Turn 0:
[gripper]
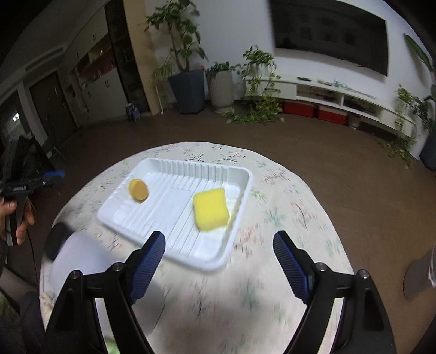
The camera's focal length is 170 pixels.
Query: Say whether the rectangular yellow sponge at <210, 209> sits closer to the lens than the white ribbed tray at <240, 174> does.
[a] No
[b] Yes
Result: b
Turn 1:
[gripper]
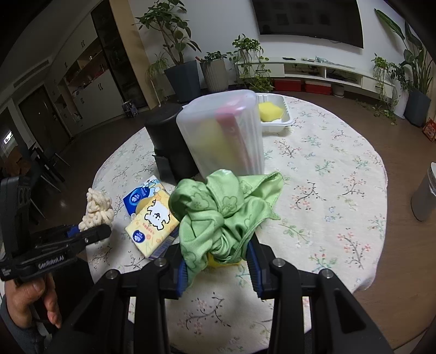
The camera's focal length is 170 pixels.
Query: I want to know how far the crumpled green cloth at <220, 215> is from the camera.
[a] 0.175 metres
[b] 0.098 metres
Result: b
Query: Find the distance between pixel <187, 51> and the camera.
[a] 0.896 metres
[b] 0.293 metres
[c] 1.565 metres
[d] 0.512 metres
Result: c
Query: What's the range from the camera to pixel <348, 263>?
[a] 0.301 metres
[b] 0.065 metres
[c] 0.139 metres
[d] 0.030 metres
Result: c
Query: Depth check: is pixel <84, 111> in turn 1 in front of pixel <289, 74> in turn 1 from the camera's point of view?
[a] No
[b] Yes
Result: a
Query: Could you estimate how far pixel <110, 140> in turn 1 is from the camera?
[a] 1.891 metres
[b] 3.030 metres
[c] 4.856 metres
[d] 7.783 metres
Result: a
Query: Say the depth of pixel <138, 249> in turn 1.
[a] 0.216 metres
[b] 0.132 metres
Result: a
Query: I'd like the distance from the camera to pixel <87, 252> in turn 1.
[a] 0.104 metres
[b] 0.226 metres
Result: b
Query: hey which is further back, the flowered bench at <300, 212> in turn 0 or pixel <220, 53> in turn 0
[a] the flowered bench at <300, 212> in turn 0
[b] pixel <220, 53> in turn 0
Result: b
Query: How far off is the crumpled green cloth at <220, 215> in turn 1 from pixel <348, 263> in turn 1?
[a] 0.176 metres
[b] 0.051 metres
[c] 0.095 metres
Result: a
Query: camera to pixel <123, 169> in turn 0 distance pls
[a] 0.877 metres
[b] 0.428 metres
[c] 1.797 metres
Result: b
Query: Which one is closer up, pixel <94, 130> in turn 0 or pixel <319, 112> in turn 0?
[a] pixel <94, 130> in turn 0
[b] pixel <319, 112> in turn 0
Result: b
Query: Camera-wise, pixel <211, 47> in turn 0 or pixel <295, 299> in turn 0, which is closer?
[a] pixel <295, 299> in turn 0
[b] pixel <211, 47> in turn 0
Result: a
